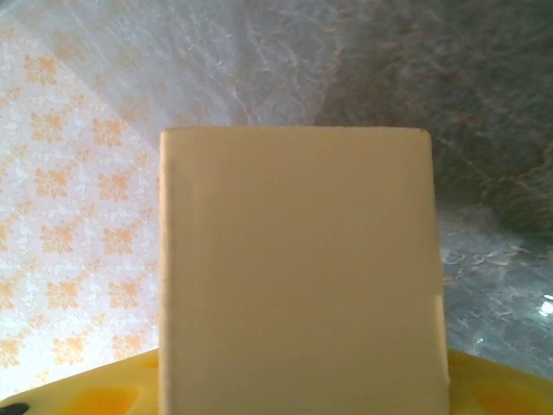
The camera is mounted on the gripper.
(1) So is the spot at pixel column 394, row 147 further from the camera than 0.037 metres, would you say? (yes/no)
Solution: yes
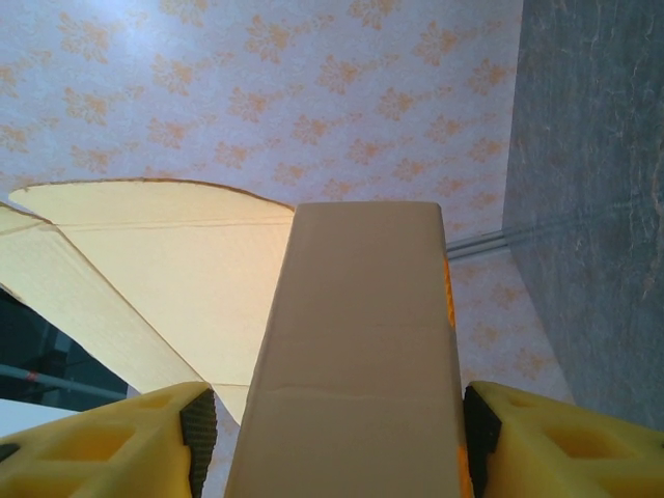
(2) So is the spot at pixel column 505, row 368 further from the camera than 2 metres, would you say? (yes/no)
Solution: no
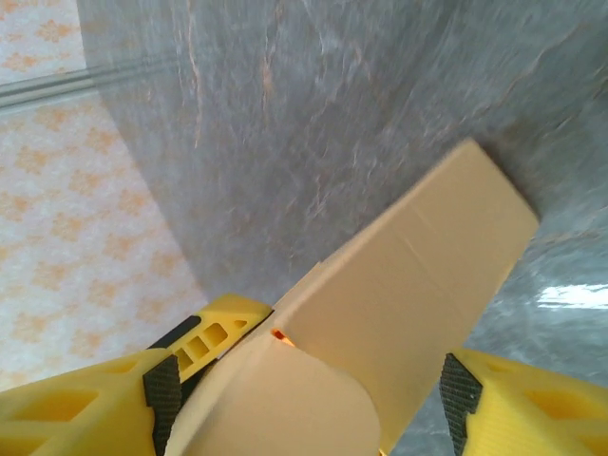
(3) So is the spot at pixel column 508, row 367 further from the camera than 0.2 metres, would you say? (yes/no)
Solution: no
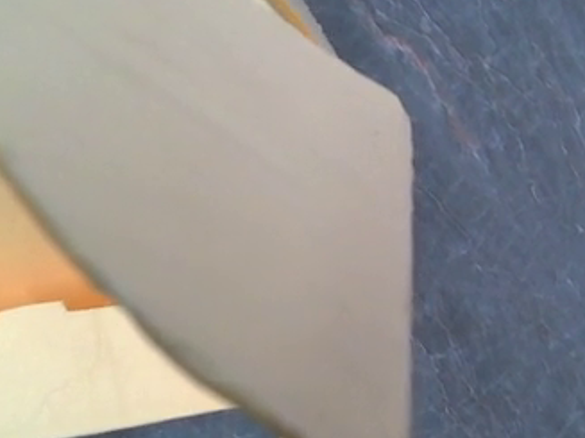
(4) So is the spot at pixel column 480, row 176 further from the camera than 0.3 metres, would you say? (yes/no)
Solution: yes
